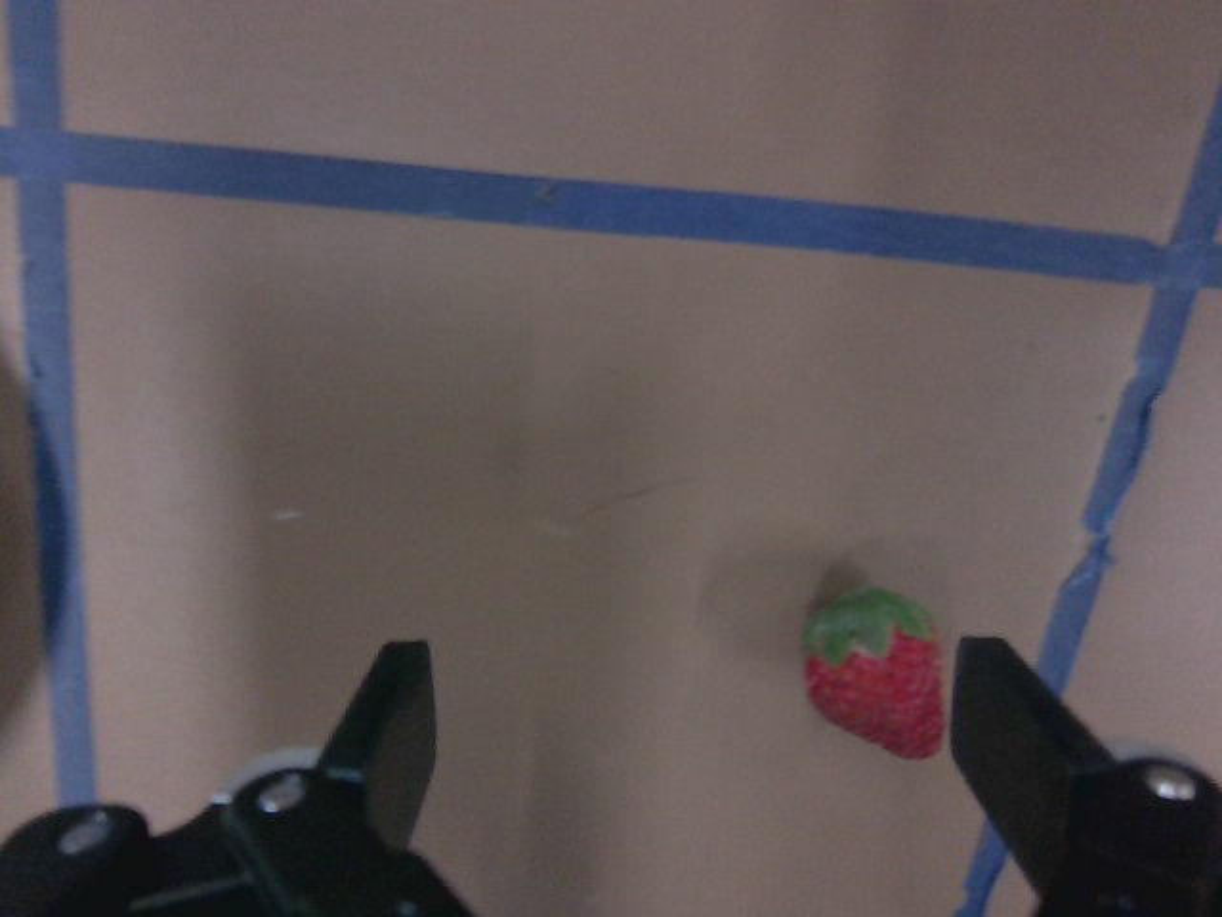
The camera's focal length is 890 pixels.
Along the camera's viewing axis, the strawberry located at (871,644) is 18.8 cm out.
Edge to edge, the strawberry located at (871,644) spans 2.8 cm.
